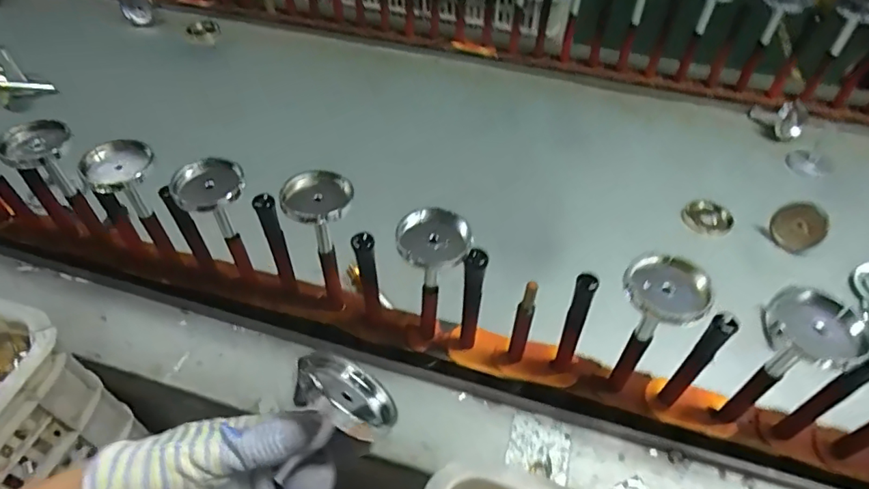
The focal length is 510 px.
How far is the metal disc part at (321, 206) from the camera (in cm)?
51.2
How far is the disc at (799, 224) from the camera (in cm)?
70.1
